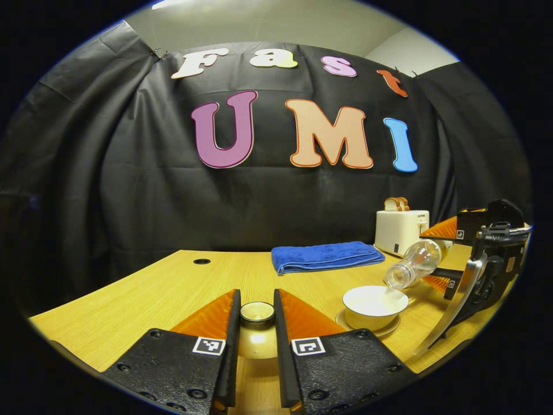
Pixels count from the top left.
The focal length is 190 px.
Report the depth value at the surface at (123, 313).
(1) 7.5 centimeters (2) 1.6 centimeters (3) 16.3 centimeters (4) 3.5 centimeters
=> 3
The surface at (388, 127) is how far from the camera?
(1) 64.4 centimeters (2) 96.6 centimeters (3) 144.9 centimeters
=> 1
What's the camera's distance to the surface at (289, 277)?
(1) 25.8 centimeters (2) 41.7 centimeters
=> 2
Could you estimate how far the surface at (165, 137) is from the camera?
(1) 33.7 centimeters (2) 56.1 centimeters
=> 2
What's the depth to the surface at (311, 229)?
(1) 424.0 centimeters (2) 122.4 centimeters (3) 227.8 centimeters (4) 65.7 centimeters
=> 4
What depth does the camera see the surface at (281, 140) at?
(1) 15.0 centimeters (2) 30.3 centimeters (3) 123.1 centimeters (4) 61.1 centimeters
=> 4
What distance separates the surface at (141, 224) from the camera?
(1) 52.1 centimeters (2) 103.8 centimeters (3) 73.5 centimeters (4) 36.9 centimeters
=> 1
